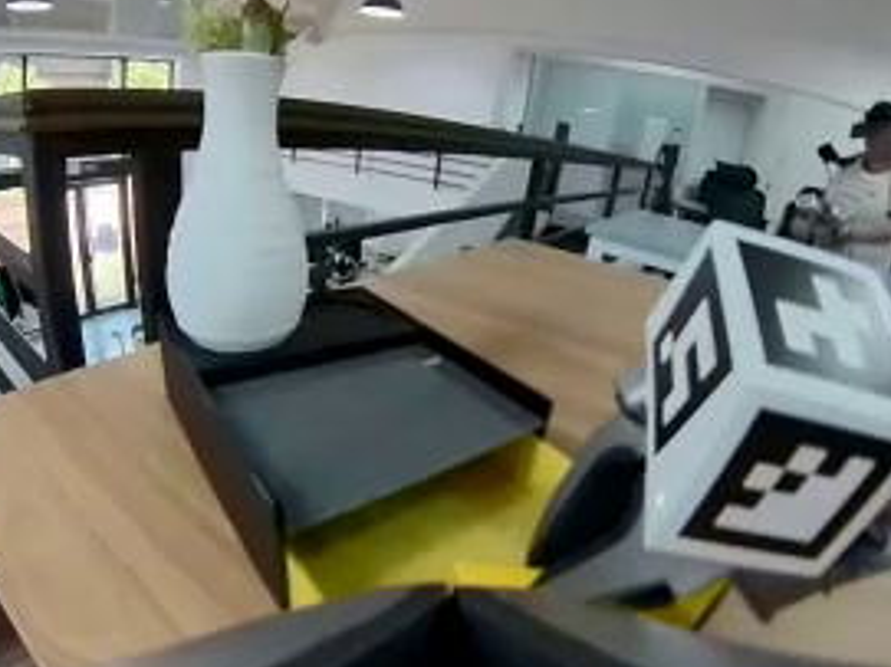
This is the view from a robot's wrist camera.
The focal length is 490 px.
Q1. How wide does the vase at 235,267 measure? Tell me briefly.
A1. 7.6 centimetres wide.

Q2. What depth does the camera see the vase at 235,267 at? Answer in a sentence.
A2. I'd say 31.5 centimetres.

